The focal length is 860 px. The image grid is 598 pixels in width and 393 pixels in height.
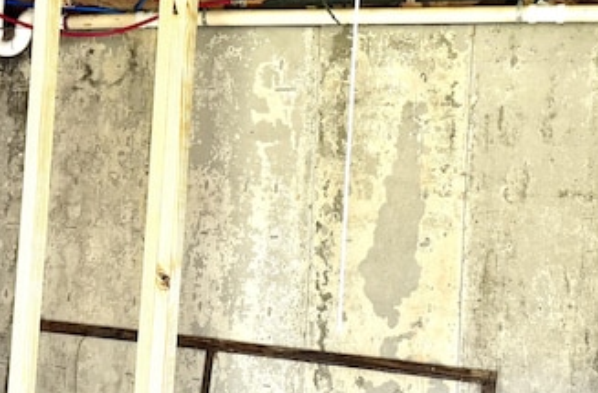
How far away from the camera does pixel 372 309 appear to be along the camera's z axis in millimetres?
3291

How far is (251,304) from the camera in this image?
3.41 m

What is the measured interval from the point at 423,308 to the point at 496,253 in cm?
33

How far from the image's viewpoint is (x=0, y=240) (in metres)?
3.66

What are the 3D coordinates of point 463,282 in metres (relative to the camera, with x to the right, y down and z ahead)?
(0.60, 0.31, 3.23)

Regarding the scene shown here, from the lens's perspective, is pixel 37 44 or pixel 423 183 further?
pixel 423 183

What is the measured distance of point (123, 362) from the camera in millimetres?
3540

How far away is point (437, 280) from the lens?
128 inches

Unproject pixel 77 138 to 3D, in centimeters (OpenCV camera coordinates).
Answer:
(-94, -25, 358)

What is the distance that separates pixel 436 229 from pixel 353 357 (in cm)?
57

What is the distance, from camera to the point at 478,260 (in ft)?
10.6

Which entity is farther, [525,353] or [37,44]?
[525,353]

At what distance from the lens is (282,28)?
3.38m

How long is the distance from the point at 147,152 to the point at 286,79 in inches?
26.0

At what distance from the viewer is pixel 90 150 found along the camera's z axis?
141 inches

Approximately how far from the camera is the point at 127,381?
3536 millimetres

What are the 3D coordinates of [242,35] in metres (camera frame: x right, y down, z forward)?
(-0.23, -0.65, 3.41)

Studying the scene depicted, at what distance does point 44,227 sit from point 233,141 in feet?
4.52

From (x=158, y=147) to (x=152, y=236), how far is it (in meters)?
0.22

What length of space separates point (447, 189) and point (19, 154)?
1801 mm
